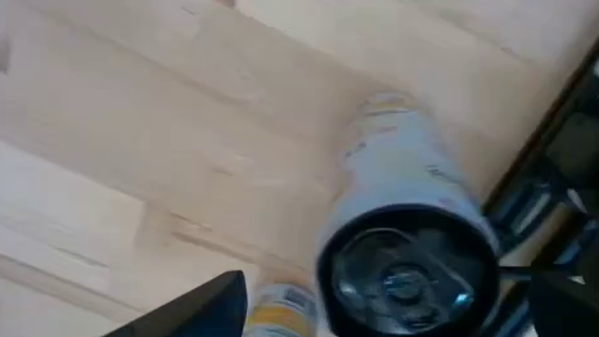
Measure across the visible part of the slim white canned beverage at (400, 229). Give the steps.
Real span ≈ 4.7 cm
Opposite edges: (334, 210), (498, 257)
Apparent span = √((498 − 334)² + (257 − 210)²) = 171 px
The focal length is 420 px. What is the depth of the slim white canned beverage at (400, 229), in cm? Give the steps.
Distance = focal length × real span ÷ apparent span = 420 × 4.7 ÷ 171 = 11.5 cm
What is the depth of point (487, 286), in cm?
11.8
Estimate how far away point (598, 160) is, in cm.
19.3
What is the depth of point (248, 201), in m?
0.283
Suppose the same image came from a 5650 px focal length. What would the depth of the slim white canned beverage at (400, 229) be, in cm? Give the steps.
Distance = focal length × real span ÷ apparent span = 5650 × 4.7 ÷ 171 = 155.3 cm
